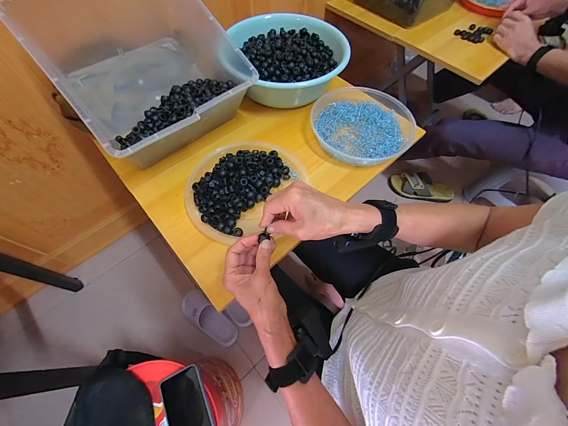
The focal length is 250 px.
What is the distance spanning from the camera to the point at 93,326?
0.825 metres

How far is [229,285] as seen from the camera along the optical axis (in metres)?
0.315

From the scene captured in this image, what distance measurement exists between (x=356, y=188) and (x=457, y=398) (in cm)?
38.7

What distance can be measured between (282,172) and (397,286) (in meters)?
0.292

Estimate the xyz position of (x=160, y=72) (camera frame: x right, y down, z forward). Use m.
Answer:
(-0.286, -0.326, 0.571)

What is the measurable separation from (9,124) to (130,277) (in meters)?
0.576

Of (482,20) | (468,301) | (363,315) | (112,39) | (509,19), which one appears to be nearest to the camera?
(468,301)

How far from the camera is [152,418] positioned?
1.431ft

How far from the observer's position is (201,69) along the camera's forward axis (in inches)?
22.97

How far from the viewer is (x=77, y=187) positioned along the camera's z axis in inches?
28.01

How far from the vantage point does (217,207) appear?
0.452m

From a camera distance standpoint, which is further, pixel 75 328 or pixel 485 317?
pixel 75 328

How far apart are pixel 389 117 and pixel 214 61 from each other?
0.414 metres

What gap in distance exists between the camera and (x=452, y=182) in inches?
45.29

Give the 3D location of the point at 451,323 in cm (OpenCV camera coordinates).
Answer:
(13.3, 8.8, 19.6)

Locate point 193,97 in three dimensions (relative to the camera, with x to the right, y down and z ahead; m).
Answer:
(-0.188, -0.241, 0.514)

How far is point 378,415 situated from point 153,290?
2.932ft

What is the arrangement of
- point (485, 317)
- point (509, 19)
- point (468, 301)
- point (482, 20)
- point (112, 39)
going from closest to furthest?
point (485, 317), point (468, 301), point (112, 39), point (509, 19), point (482, 20)

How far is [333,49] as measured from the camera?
1.993 feet

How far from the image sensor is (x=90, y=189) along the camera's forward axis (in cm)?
74.3

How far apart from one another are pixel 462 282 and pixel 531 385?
0.334 ft

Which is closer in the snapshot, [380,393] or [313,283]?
[380,393]

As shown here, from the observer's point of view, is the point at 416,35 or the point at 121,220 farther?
the point at 121,220
